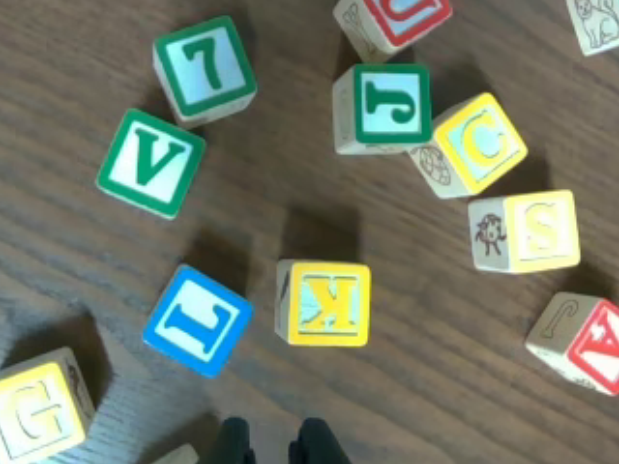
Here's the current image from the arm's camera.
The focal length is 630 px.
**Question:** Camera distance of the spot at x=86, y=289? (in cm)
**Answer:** 23.9

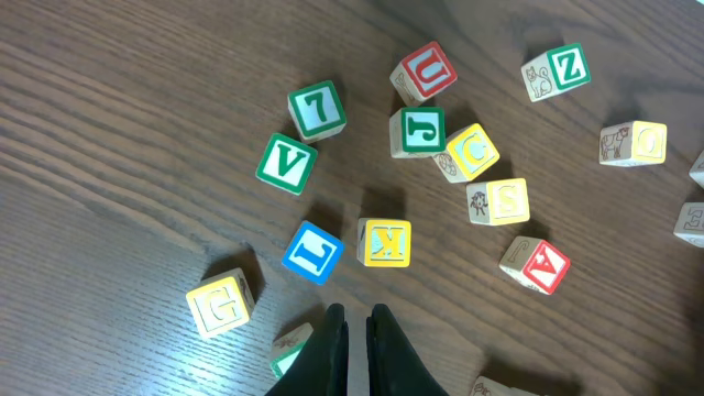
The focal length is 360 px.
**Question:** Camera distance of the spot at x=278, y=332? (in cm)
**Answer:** 24.8

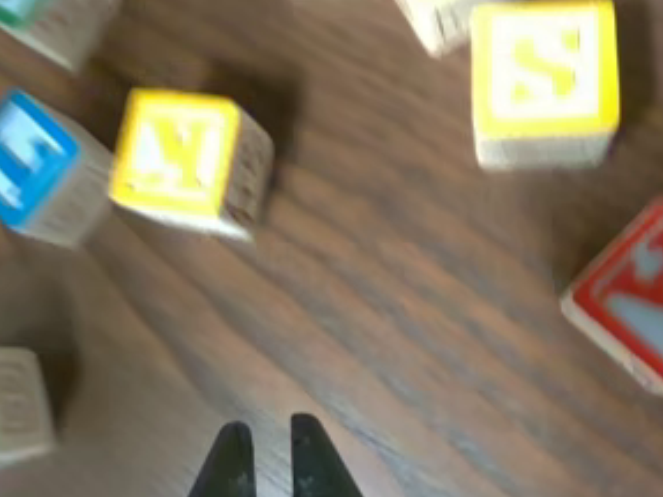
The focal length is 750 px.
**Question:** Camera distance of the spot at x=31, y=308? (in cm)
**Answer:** 22.3

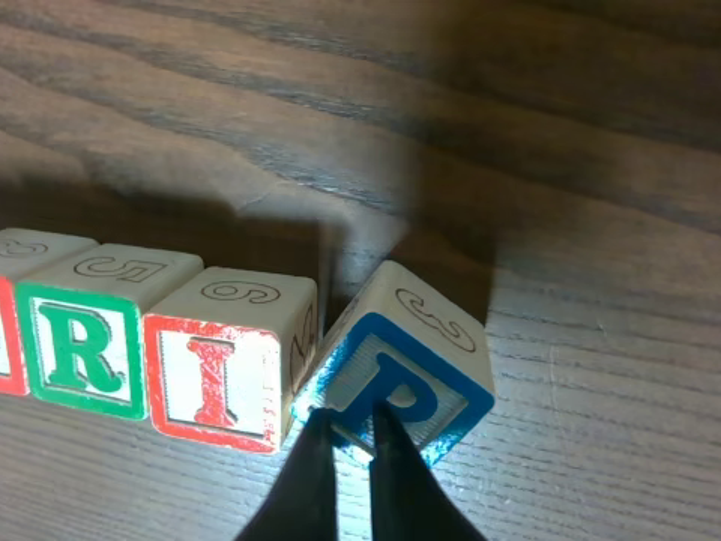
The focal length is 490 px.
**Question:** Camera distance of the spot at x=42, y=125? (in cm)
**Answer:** 11.9

